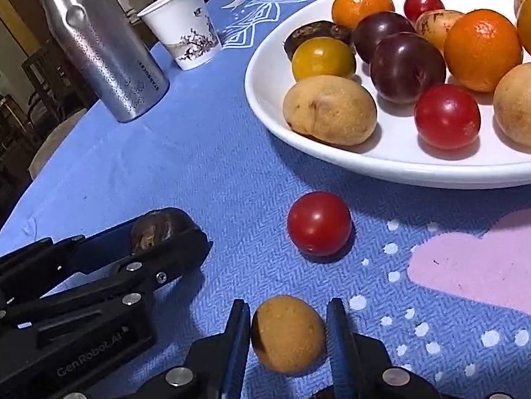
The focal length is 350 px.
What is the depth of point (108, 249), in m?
0.179
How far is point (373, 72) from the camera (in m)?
0.165
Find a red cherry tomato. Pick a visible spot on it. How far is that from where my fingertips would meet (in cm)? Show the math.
Where the fingertips would meet: pixel (292, 318), depth ≈ 12.9 cm
Red cherry tomato: pixel (319, 223), depth ≈ 13.9 cm
Forward = object depth − fingertip depth = 13.9 − 12.9 = 1.0 cm
Right of the fingertips ≈ 1.1 cm
Down from the fingertips ≈ -3.5 cm
Total distance = √(forward² + right² + down²) = √(1.0² + 1.1² + (-3.5)²) = 3.8 cm
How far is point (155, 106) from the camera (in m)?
0.323
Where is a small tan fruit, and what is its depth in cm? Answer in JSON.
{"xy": [288, 338], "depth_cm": 11.4}
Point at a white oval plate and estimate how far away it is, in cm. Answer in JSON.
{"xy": [431, 174], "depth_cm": 11.2}
